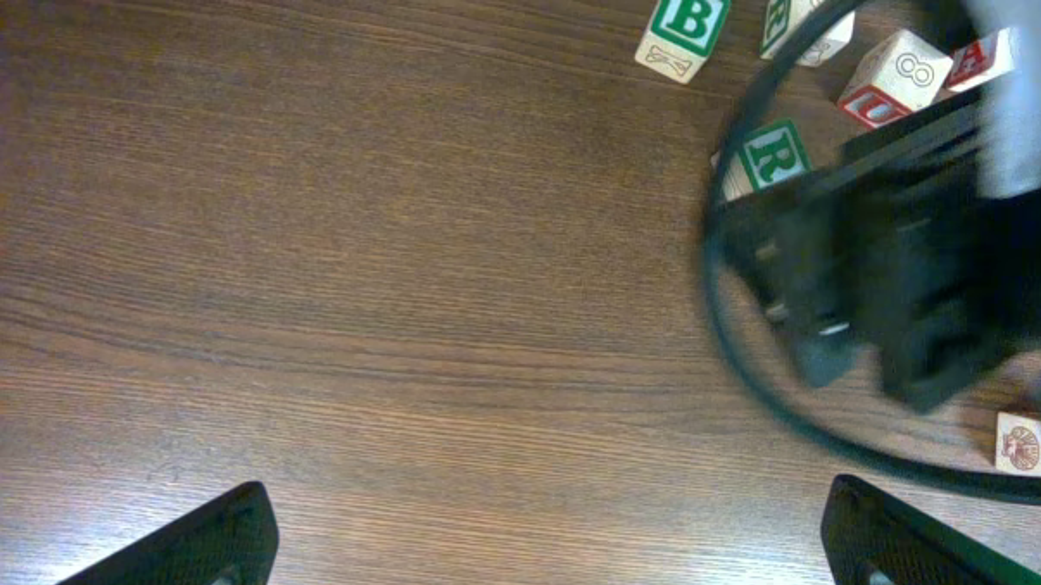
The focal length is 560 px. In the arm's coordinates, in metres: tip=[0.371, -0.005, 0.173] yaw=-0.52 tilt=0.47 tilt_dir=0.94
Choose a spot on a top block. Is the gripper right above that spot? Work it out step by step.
Top block: at (819, 52)
Spot straight below the gripper: (532, 383)
Gap right in the picture: about 0.137 m
Gap up in the picture: about 0.161 m
Picture right, in the arm's axes = (cos(yaw), sin(yaw)) = (cos(-0.52), sin(-0.52)) = (0.868, -0.497)
Picture up, in the arm's axes = (-sin(yaw), cos(yaw)) = (0.497, 0.868)
Move = gap right * picture right + gap up * picture up = 0.137 * (0.868, -0.497) + 0.161 * (0.497, 0.868) = (0.199, 0.072) m
Goal = tip + move = (0.371, -0.005) + (0.199, 0.072) = (0.570, 0.067) m
Distance to move = sqrt(0.199^2 + 0.072^2) = 0.212 m
Lined up (within 0.02 m)? 0.212 >= 0.02, so no
